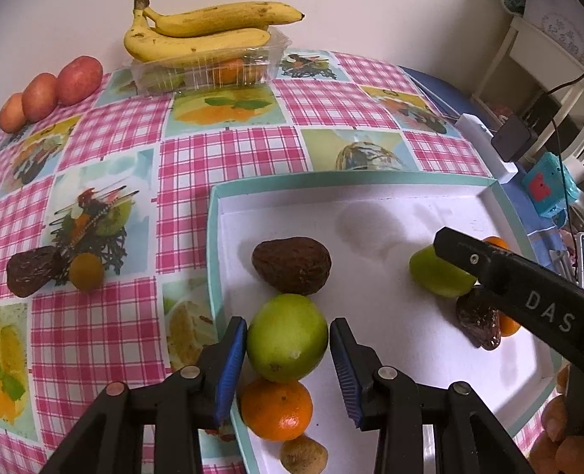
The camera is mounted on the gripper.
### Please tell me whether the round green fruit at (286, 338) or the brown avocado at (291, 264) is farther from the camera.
the brown avocado

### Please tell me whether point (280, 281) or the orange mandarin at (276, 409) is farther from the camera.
point (280, 281)

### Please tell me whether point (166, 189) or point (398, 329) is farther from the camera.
point (166, 189)

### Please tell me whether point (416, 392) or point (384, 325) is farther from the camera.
point (384, 325)

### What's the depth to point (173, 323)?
14.1 cm

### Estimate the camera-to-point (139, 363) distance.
12.4 cm

